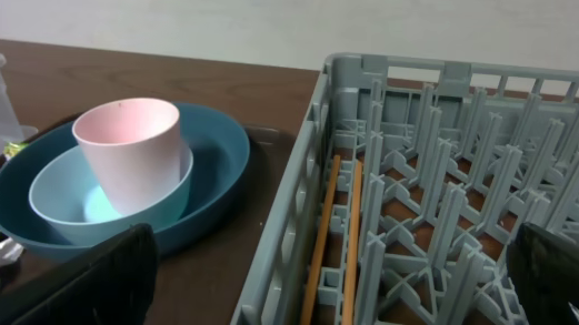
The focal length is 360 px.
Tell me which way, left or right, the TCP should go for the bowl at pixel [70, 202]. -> Hmm, left.
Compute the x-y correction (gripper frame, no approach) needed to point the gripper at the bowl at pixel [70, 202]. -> Go 8.3 inches to the left and 4.3 inches down.
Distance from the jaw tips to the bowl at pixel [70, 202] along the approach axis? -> The bowl at pixel [70, 202] is 6.5 inches ahead.
